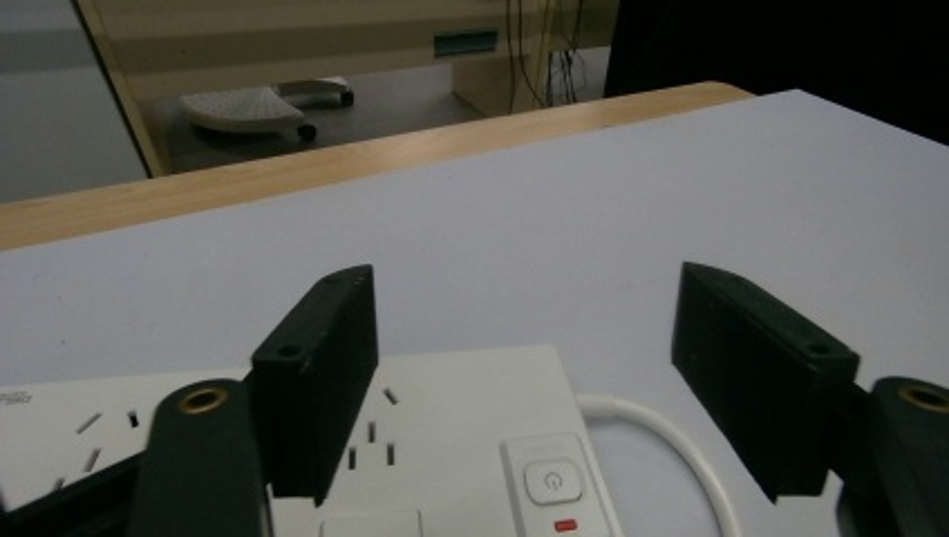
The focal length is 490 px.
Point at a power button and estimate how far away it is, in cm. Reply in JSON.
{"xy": [551, 475], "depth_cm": 16.0}
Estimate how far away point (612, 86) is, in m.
1.56
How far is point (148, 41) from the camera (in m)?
1.08
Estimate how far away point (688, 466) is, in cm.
19.2
